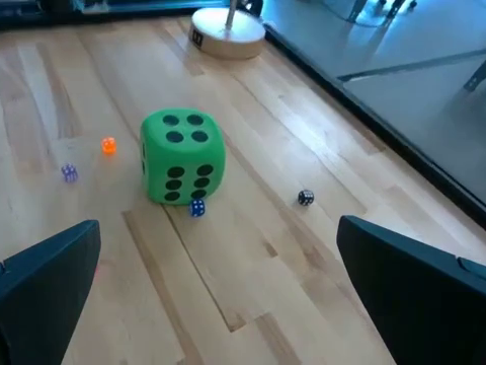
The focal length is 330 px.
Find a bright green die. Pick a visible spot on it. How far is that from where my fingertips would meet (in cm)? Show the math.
Where the fingertips would meet: at (227, 237), depth ≈ 10.9 cm
Bright green die: at (182, 142), depth ≈ 31.7 cm
Forward = object depth - fingertip depth = 31.7 - 10.9 = 20.8 cm
Right of the fingertips ≈ -2.3 cm
Down from the fingertips ≈ -5.6 cm
Total distance = √(forward² + right² + down²) = √(20.8² + (-2.3)² + (-5.6)²) = 21.7 cm
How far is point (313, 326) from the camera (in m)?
0.301
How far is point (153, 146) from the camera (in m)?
0.314
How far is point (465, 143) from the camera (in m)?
2.154
